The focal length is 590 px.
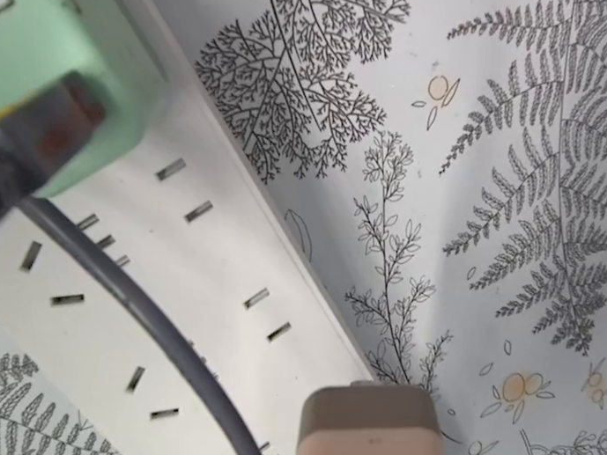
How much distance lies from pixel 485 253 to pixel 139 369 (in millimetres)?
132

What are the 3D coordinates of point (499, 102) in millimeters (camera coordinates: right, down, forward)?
(72, -42, 208)

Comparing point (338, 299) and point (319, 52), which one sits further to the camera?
point (338, 299)

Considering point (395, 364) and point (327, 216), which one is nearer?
point (327, 216)

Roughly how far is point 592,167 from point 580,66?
0.126ft

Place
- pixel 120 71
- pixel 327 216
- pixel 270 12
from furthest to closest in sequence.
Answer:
pixel 327 216
pixel 270 12
pixel 120 71

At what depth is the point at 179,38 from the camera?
0.588 feet

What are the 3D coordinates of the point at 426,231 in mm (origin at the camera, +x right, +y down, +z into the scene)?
(47, 2, 216)

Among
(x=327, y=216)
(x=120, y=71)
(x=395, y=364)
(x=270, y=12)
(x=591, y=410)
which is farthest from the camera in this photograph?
(x=591, y=410)

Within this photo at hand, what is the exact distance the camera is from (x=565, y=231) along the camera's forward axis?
231 mm

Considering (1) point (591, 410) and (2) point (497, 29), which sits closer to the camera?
(2) point (497, 29)

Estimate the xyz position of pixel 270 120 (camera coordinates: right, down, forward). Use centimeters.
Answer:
(-0.9, -3.2, 19.2)

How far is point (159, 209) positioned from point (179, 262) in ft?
0.050

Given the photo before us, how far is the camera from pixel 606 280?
0.798 ft

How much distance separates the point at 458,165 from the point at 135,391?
0.422 feet

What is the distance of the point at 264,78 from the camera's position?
18.8 cm

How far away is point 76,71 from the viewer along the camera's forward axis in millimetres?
103

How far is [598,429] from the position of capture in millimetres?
268

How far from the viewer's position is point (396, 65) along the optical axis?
196 millimetres

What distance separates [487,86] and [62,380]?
6.34 inches

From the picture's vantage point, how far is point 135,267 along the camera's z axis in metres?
0.166

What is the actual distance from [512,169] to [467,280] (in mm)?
44

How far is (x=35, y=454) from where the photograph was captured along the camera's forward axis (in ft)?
0.678
